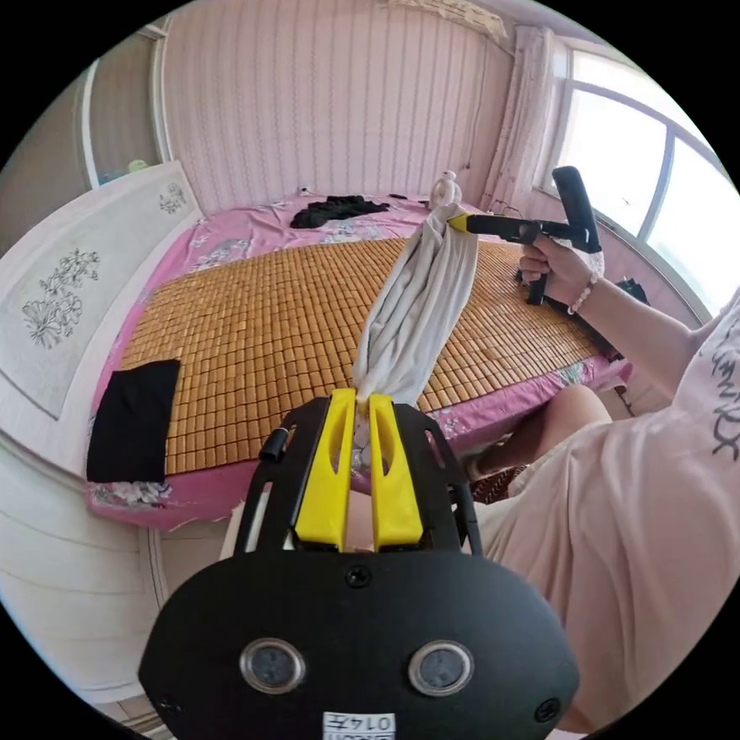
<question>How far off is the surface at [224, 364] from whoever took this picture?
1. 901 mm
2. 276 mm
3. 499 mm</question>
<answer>3.</answer>
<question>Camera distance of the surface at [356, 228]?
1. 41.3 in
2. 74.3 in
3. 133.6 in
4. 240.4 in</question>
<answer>1.</answer>
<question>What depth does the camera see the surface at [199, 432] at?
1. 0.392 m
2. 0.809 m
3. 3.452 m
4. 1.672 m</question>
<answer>1.</answer>
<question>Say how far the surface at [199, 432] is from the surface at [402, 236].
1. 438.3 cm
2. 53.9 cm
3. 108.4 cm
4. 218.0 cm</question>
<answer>3.</answer>
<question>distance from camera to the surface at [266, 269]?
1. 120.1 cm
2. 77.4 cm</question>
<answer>2.</answer>
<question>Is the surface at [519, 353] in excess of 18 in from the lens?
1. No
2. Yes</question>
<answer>2.</answer>
